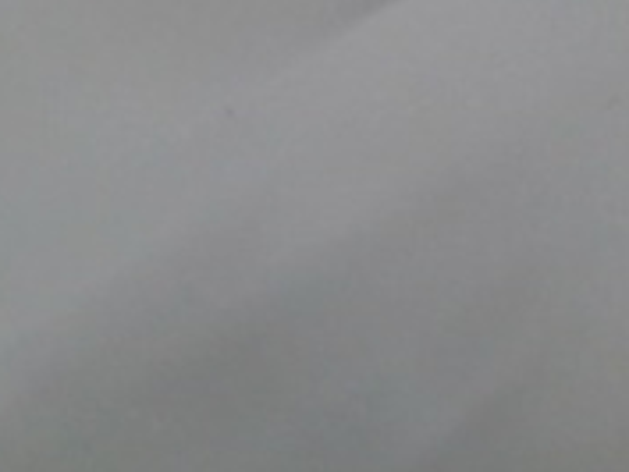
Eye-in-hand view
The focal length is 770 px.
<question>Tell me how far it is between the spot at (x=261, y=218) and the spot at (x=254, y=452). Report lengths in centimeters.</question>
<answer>6.2 centimeters</answer>
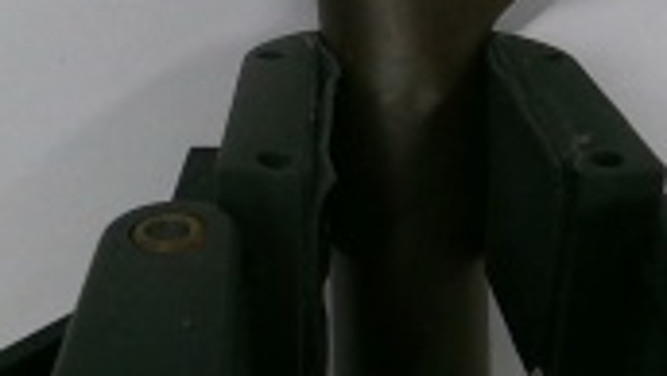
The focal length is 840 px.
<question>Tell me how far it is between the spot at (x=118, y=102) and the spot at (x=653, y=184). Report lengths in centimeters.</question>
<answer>6.6 centimeters</answer>
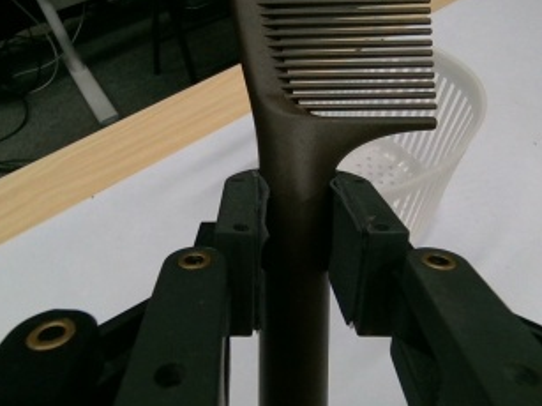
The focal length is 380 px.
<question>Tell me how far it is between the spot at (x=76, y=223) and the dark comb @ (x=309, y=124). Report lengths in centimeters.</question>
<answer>24.9 centimeters</answer>
